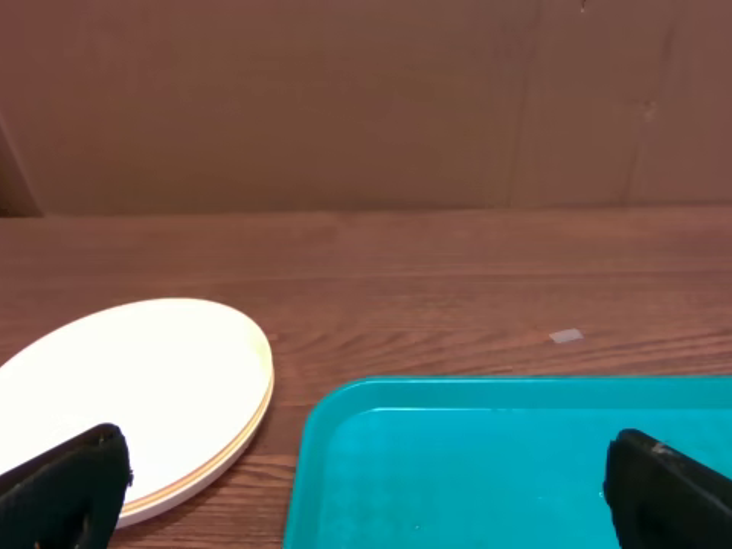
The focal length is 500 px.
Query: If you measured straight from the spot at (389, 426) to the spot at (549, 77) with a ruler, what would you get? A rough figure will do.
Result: Just about 42 cm.
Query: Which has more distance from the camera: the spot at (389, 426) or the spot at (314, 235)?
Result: That's the spot at (314, 235).
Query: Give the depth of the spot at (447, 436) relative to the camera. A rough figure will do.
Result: 30 cm.
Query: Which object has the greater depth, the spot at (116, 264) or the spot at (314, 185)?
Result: That's the spot at (314, 185).
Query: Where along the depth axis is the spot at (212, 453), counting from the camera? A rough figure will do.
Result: Roughly 28 cm from the viewpoint.
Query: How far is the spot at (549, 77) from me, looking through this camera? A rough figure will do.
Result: Depth: 53 cm.
